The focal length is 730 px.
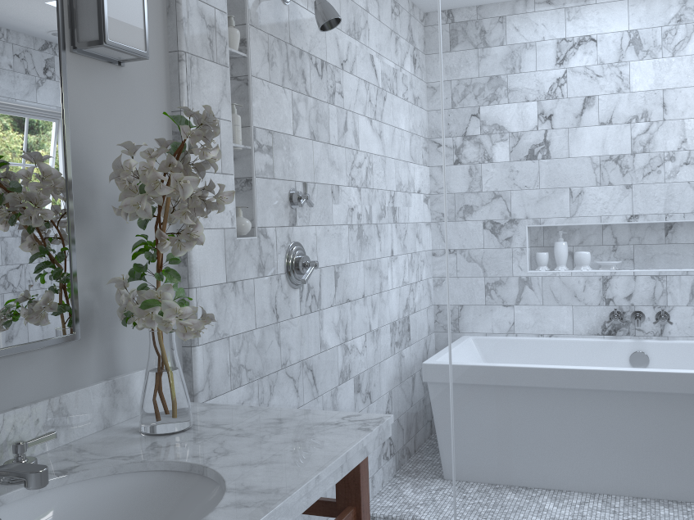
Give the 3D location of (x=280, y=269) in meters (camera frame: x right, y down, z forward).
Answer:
(-0.46, 0.07, 5.02)

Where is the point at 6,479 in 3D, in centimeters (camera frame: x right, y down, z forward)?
(-63, 41, 137)

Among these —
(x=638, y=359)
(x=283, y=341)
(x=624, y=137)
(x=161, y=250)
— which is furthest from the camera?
(x=624, y=137)

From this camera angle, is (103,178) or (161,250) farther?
(103,178)

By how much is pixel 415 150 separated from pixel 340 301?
183 cm

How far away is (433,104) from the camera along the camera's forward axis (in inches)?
260

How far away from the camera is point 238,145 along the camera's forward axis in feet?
17.5

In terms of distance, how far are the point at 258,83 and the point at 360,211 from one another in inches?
49.3

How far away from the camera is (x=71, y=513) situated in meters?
1.40

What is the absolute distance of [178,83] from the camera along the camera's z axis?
199 centimetres

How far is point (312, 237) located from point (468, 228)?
153 centimetres

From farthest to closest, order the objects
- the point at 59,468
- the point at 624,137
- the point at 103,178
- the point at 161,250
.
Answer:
the point at 624,137, the point at 103,178, the point at 161,250, the point at 59,468

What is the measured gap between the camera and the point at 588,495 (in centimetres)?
437

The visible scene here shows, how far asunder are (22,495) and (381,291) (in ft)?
13.8

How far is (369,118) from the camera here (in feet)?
19.5

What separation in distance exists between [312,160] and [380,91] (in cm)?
109

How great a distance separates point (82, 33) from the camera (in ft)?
5.44

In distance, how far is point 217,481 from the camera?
4.52 feet

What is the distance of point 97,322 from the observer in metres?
1.73

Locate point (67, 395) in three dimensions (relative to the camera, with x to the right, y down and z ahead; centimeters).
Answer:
(-61, 30, 161)

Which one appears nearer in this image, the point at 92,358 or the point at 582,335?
the point at 92,358

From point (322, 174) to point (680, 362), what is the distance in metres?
2.91

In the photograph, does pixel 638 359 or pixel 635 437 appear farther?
pixel 638 359
